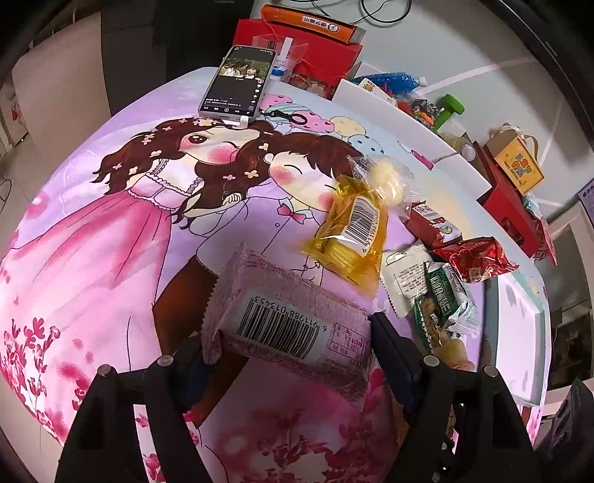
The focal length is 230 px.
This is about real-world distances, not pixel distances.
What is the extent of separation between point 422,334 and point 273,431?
0.505 feet

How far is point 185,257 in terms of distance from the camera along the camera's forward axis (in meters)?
0.163

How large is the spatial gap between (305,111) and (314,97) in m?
0.071

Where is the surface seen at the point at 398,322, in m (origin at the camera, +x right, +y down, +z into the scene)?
(0.097, 0.062, 0.192)

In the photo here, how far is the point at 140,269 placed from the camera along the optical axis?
147 millimetres

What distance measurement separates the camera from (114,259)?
14.2 centimetres

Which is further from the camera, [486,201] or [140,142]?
[486,201]

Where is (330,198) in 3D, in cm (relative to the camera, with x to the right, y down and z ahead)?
(3.6, -5.8, 22.4)

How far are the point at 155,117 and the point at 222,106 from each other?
0.295ft

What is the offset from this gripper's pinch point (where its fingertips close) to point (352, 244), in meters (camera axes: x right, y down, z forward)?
(0.040, -0.042, 0.027)

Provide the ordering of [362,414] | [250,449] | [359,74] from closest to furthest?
[250,449] → [362,414] → [359,74]

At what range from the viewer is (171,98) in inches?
9.08

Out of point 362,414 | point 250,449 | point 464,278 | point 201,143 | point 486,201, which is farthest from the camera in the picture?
point 486,201

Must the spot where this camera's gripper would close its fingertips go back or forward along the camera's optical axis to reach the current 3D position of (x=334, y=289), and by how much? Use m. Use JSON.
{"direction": "forward", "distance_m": 0.058}

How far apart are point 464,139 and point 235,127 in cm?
55.7

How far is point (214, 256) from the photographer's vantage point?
17.1cm

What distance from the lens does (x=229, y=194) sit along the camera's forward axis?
0.643ft

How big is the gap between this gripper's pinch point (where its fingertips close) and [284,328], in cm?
4.4

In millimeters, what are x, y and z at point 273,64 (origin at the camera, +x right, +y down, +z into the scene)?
(-34, -289, 254)

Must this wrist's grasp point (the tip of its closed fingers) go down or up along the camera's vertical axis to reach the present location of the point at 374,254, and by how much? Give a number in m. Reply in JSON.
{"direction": "up", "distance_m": 0.036}

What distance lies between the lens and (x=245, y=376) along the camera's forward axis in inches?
5.54

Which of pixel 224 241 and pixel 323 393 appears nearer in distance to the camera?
pixel 323 393

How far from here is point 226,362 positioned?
142 mm

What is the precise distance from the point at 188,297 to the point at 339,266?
11.4cm

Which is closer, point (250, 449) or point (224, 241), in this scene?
point (250, 449)

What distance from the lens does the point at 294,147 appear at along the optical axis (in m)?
0.241

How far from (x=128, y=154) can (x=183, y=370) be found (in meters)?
0.234
